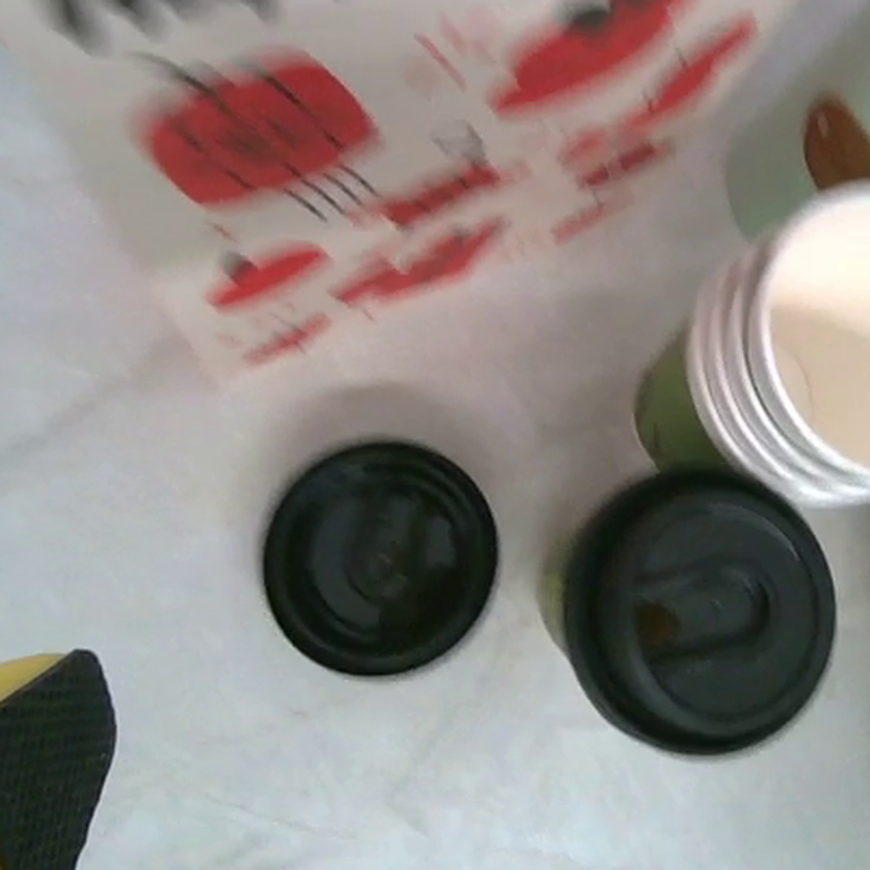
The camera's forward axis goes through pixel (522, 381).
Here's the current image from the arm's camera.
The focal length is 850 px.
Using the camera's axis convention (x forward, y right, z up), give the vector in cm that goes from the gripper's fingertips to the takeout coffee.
(16.1, 5.2, -3.2)
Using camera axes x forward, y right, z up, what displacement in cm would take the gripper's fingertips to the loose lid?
(24.5, -5.7, -3.5)
